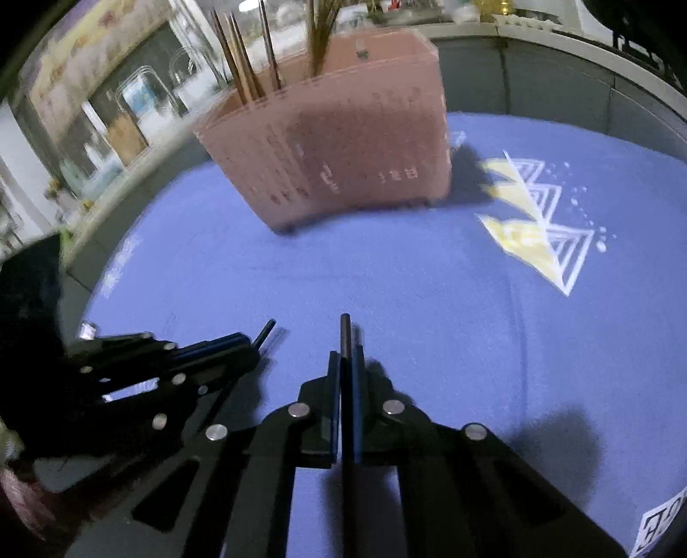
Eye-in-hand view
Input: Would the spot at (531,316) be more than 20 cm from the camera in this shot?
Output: no
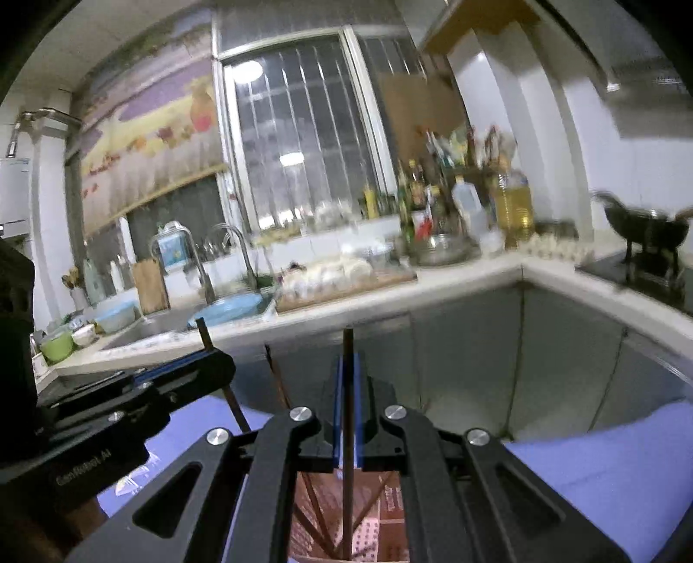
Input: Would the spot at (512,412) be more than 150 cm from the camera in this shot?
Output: no
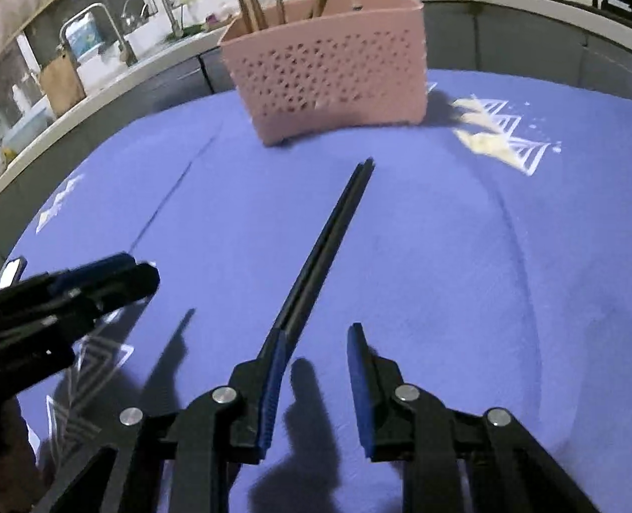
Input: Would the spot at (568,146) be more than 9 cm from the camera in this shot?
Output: yes
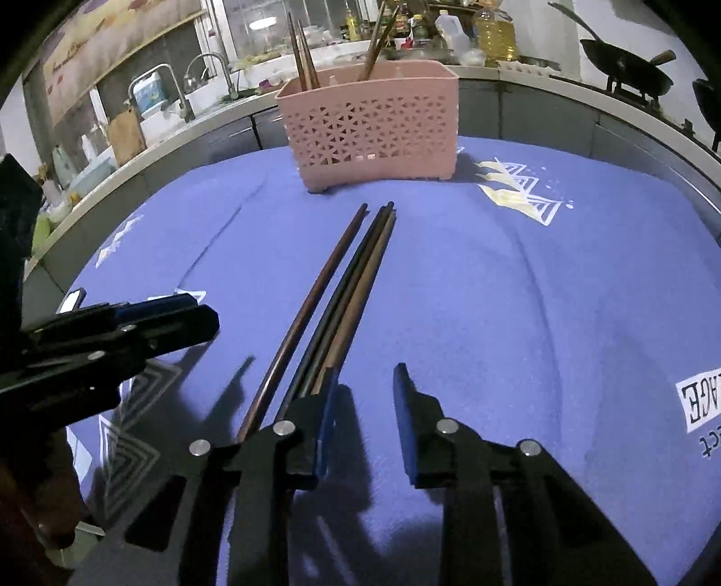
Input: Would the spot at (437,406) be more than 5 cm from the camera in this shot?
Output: yes
